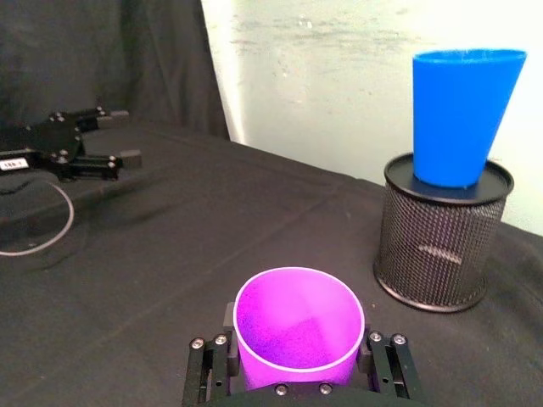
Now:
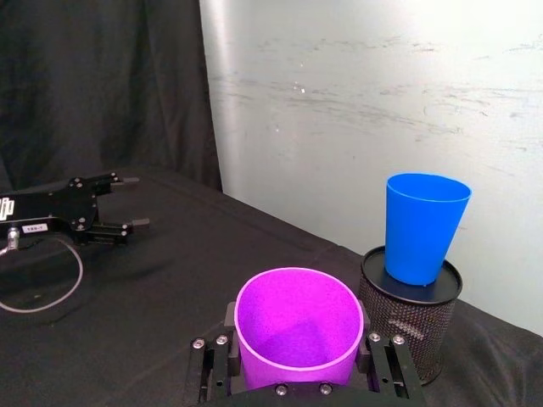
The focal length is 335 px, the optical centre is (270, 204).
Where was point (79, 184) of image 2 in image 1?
[60, 118]
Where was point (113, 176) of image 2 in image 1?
[99, 111]
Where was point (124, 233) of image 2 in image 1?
[111, 165]
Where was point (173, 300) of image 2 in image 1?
[175, 240]
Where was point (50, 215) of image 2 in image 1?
[27, 148]
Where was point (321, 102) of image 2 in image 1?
[331, 34]
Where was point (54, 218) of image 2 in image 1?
[33, 151]
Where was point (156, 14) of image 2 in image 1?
out of view
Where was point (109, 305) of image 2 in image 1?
[107, 249]
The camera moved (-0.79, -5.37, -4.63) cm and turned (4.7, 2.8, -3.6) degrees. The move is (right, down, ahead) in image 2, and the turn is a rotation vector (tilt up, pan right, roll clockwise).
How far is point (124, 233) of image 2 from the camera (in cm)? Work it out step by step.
In image 1: (111, 165)
Lens distortion: small
Without the rotation = (111, 165) rotated by (-4.7, -2.8, 3.6) degrees = (94, 181)
Parallax in y = 181 - 233 = -52 px
Pixels from centre = 181 - 204 = -23 px
Depth = (focal length · move down - pixels from centre · move ahead) / parallax = (335 · (-5.37) - (-23) · (-4.63)) / (-52) = (-1798.95 - 106.49) / (-52) = -1905.44 / (-52) = 36.6 cm
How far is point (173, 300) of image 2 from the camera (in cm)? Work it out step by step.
In image 1: (175, 240)
Lens distortion: small
Without the rotation = (175, 240) rotated by (-4.7, -2.8, 3.6) degrees = (153, 262)
Parallax in y = 262 - 300 = -38 px
Pixels from centre = 262 - 204 = 58 px
Depth = (focal length · move down - pixels from centre · move ahead) / parallax = (335 · (-5.37) - 58 · (-4.63)) / (-38) = (-1798.95 - (-268.54)) / (-38) = -1530.41 / (-38) = 40.3 cm
